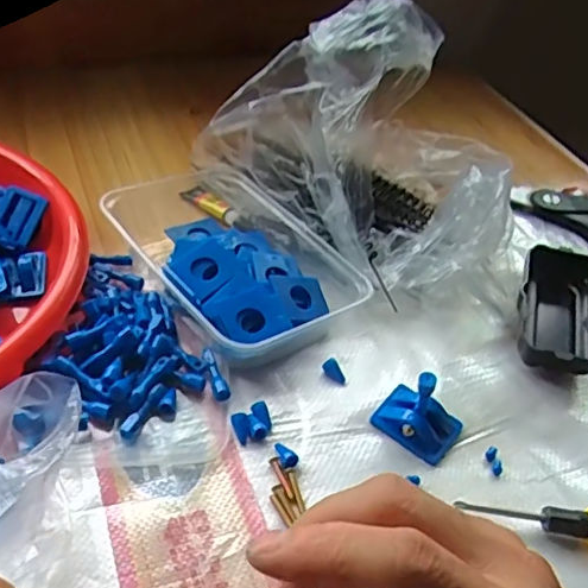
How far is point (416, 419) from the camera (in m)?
0.356
